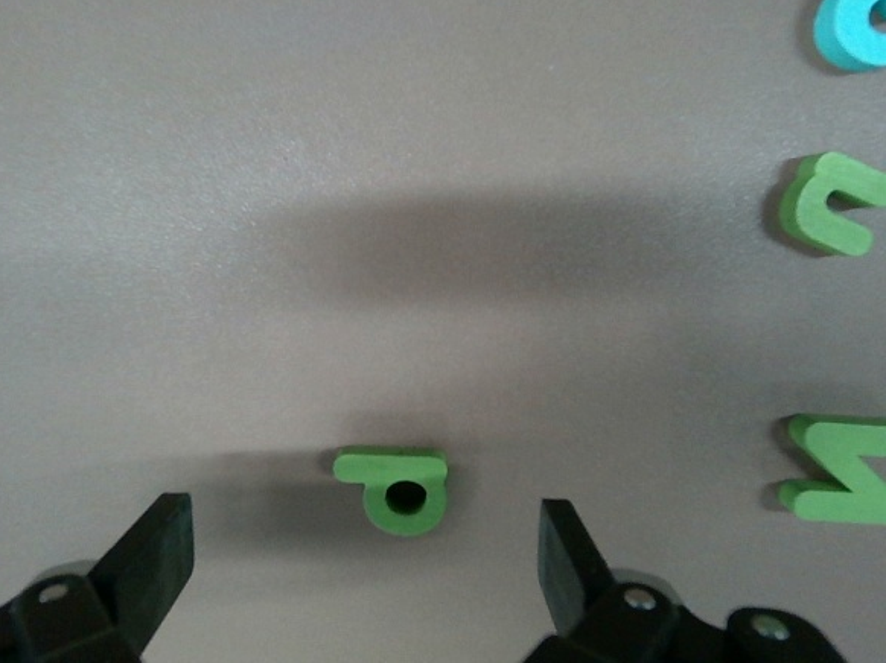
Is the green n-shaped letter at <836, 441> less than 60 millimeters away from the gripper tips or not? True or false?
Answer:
false
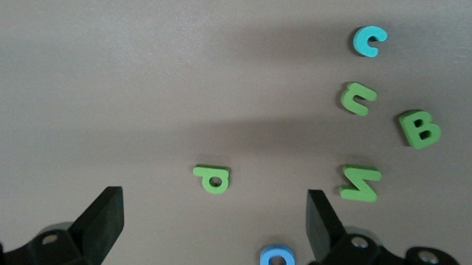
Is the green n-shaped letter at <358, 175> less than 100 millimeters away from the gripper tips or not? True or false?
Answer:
false
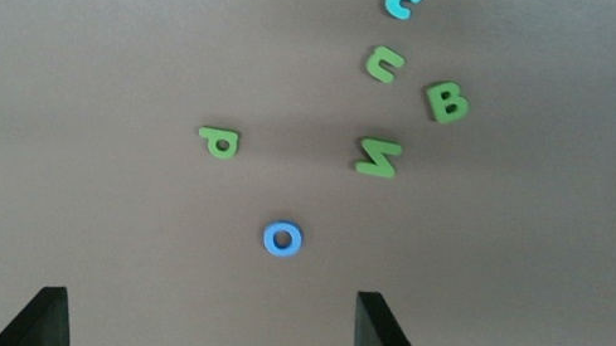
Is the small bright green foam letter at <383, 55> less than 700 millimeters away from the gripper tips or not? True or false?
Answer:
true
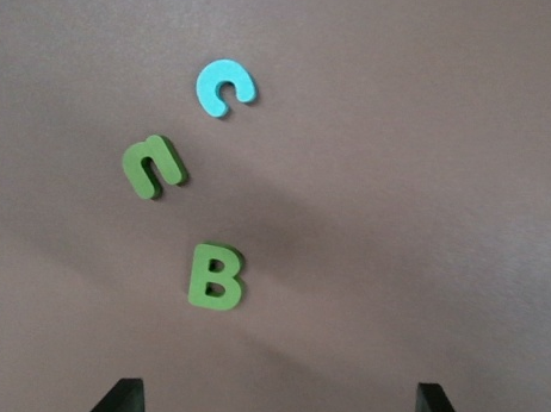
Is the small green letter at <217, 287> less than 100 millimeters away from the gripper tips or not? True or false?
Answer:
true
